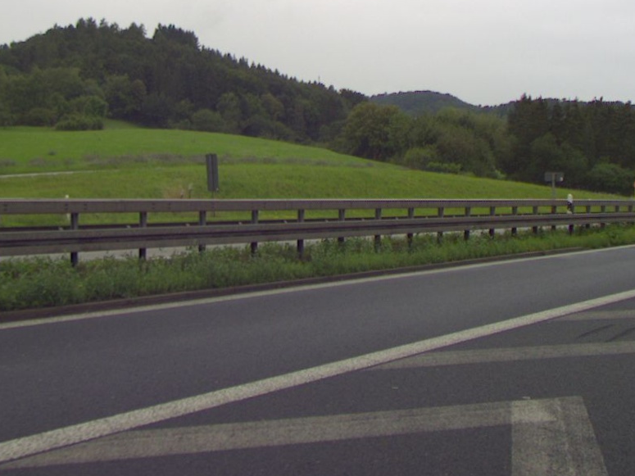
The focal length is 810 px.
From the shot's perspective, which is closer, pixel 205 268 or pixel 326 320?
pixel 326 320

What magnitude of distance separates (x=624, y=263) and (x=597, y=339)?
31.3ft

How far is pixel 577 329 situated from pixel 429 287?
358 cm

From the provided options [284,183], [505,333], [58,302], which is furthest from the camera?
[284,183]

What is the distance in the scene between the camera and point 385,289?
41.3 feet

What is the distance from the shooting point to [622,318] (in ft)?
33.7

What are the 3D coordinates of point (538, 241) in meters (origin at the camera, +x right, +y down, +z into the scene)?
(5.41, 0.04, 21.42)

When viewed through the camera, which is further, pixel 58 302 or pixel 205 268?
pixel 205 268

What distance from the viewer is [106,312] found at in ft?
31.3

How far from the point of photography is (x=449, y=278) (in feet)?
47.3

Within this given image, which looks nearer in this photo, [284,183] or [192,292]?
[192,292]

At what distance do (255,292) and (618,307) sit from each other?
4.76 metres

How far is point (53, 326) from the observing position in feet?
28.0

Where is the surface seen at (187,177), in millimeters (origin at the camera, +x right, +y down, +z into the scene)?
(-6352, -2835, 39055)

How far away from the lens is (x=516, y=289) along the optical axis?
1306 centimetres

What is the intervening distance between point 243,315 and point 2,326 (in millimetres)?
2840

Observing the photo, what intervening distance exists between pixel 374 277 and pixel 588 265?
5.71 metres

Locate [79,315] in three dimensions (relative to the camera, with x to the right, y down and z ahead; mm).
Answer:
(-2769, 879, 9261)

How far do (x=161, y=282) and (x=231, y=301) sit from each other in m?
1.26

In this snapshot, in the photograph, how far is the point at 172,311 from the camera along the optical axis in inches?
385

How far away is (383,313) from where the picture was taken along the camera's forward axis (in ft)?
33.3

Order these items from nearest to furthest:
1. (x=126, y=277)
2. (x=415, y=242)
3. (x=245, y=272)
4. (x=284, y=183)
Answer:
(x=126, y=277), (x=245, y=272), (x=415, y=242), (x=284, y=183)

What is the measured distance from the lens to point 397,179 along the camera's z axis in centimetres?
5440
